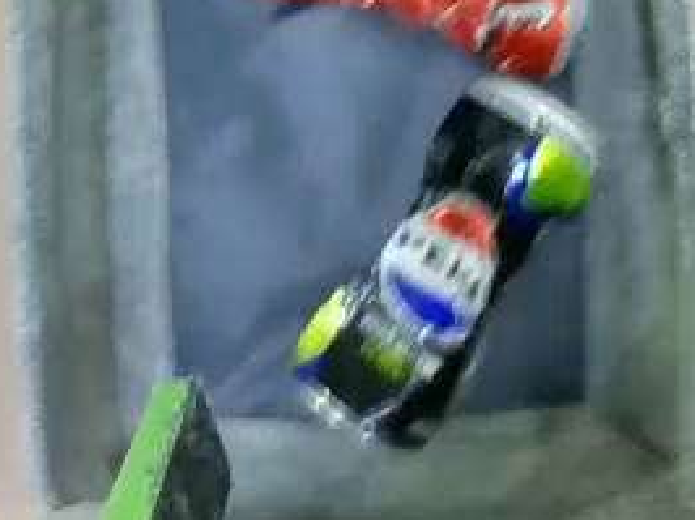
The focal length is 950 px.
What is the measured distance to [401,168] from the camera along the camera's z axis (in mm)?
362

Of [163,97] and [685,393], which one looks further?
[163,97]

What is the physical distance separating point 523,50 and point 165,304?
168mm

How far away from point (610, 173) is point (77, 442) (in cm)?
22.0

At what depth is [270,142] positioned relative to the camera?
0.36 meters

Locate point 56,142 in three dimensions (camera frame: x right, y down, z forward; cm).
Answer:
(-10.0, -3.9, 31.5)

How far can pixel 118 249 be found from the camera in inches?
14.51

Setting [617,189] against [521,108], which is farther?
[617,189]

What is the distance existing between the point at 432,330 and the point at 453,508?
81 mm

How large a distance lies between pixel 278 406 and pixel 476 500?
0.09 m

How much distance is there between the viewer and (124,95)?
36.6 centimetres

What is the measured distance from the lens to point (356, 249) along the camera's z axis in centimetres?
36.4

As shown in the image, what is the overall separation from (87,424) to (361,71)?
170 millimetres

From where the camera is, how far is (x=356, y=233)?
14.32 inches

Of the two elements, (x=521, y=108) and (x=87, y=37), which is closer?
(x=521, y=108)

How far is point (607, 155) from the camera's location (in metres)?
0.35

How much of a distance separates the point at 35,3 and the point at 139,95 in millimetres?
78

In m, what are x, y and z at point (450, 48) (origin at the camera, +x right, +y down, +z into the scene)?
(0.040, -0.081, 0.358)

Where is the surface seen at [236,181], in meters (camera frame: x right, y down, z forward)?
(-0.043, -0.030, 0.366)

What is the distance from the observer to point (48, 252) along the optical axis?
308 millimetres

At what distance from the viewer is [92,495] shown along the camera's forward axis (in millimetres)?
334
